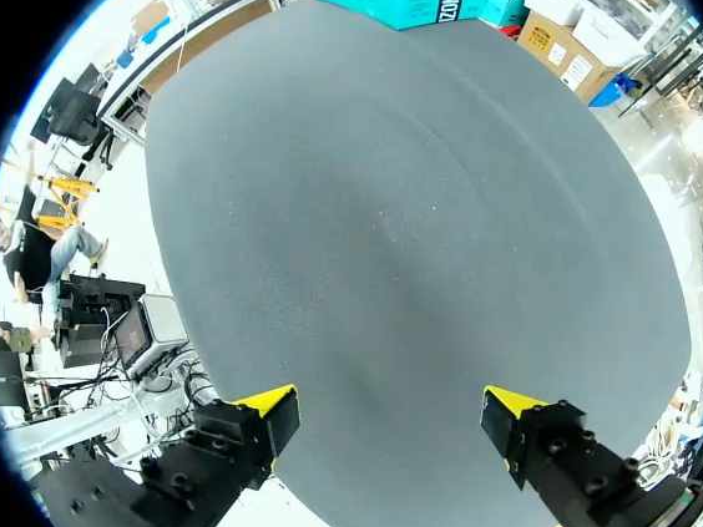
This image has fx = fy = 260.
in the picture how much farther away pixel (190, 233) is than pixel (227, 398)
[m] No need to be exact. Number only.
0.04
need distance pixel (190, 233) to pixel (301, 340)
[m] No need to be exact. Number only.
0.20
the depth at pixel (547, 160)? [m] No need to be exact. Number only.
0.24
Depth-wise, pixel (435, 454) or pixel (512, 126): which comes first?
pixel (435, 454)
How far off is pixel (301, 340) from whoever took this picture? [m] No need to be exact. Number only.
0.25
Please tell me the depth of pixel (392, 223) as seen from the camera. [m] No need to be exact. Number only.
0.25
